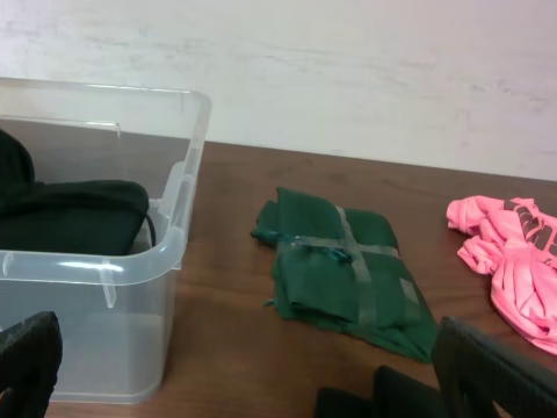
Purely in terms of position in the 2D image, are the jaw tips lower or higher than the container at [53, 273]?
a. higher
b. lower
b.
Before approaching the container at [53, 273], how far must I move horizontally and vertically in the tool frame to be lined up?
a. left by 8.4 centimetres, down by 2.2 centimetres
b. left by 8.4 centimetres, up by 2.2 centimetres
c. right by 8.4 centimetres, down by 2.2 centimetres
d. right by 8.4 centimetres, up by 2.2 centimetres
a.
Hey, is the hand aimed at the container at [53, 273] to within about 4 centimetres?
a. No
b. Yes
a.
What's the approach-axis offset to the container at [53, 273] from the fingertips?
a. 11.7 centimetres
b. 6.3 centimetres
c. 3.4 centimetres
b.
